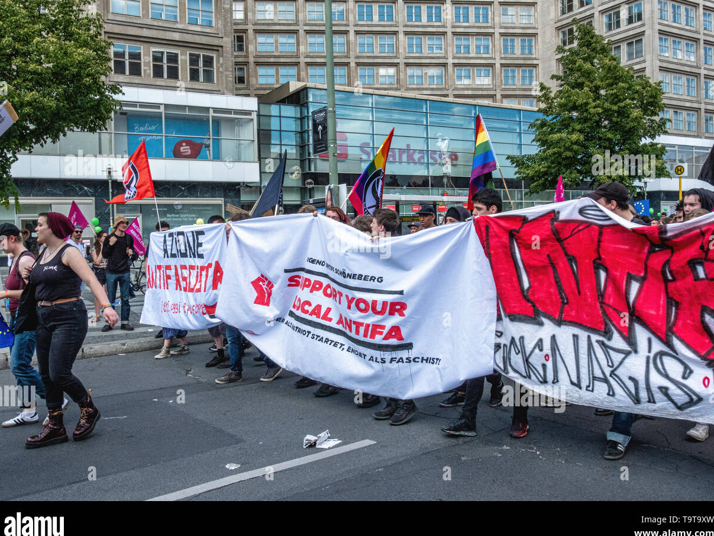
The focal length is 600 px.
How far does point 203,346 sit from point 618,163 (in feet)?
83.5

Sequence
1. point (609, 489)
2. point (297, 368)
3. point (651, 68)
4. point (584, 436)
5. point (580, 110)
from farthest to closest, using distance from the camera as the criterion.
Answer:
point (651, 68) → point (580, 110) → point (297, 368) → point (584, 436) → point (609, 489)

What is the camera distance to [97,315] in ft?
36.7

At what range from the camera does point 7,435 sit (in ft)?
17.6

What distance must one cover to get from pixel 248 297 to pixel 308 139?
110 feet

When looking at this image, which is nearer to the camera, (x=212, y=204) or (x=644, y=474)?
(x=644, y=474)

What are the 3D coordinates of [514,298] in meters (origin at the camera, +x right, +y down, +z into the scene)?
(1.28, 0.25, 4.90)

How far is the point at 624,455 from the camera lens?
4.50m

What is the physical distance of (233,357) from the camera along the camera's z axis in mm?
7313

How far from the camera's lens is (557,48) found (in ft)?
98.0

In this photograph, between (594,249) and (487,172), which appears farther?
(487,172)

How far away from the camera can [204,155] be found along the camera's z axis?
3290 centimetres

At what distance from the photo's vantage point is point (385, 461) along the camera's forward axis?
14.7 feet

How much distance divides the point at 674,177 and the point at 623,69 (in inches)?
1022

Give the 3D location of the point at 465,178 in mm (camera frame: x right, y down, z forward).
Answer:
(7993, -6559, 44377)

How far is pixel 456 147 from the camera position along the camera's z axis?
143 ft

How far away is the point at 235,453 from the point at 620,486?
280 centimetres

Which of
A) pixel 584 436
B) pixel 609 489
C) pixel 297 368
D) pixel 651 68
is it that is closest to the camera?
pixel 609 489

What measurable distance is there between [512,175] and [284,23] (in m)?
24.3

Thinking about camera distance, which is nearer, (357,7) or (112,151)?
(112,151)

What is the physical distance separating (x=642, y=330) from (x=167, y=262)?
670 cm

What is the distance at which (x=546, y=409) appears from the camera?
5.82 meters

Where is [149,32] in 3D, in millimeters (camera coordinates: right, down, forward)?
(-11682, -13213, 34099)
